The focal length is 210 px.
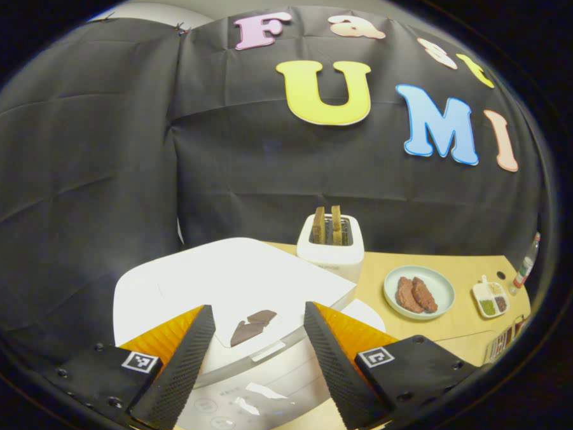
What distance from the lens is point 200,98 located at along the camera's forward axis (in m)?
0.69

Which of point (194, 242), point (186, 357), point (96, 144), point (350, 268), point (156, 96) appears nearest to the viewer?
point (186, 357)

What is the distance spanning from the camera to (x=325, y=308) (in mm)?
136

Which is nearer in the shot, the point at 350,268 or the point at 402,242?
the point at 350,268

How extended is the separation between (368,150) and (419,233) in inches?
14.85

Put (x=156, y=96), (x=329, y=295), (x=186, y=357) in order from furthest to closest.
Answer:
(x=156, y=96), (x=329, y=295), (x=186, y=357)

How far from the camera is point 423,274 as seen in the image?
0.49 m

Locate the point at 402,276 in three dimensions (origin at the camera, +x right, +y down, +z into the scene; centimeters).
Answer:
(34.6, 19.5, 50.1)

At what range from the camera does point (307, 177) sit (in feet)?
2.28

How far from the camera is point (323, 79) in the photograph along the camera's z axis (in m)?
0.56

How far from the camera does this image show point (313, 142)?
2.122 feet

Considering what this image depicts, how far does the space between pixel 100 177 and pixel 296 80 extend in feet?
2.65

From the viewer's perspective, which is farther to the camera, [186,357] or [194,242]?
[194,242]

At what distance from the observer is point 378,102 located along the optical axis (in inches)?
21.13

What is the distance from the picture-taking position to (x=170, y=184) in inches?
31.75

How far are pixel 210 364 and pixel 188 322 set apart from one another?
0.129 feet

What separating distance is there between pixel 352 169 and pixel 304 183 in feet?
0.59

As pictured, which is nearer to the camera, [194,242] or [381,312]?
[381,312]

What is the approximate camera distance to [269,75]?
23.36 inches

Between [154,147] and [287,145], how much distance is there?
1.857 ft

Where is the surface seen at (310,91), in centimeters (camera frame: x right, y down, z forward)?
(10.3, -48.1, 57.8)

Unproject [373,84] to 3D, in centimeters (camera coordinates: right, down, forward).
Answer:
(32.4, -50.0, 51.5)

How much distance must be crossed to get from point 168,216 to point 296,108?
0.75 m
